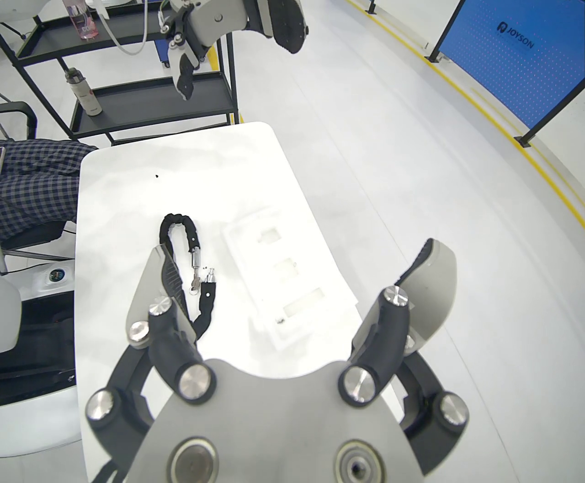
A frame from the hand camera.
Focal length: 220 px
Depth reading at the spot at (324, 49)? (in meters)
2.340 m
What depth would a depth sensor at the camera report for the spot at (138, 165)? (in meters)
0.630 m
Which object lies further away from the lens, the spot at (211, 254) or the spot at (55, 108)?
The spot at (55, 108)
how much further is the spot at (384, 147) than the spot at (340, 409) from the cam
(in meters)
1.625 m
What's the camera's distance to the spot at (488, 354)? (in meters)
1.027 m
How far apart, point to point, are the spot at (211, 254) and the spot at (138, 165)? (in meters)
0.361 m
